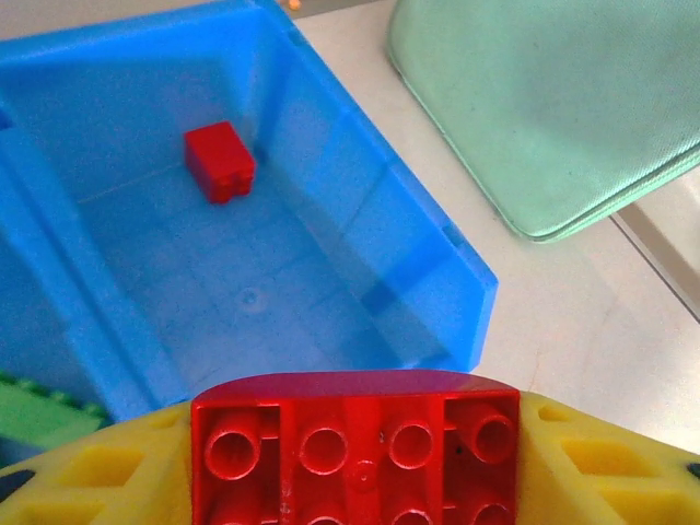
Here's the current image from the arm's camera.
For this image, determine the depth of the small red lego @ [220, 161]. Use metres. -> Close to 0.273 metres.
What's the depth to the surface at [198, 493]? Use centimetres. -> I'd estimate 7.3 centimetres.
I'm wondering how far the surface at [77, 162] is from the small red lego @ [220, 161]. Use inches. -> About 3.1 inches apart.
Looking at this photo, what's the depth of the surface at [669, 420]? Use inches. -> I'd say 13.8 inches.
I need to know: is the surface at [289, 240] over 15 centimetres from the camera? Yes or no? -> Yes
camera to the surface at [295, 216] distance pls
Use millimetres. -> Around 309 millimetres.
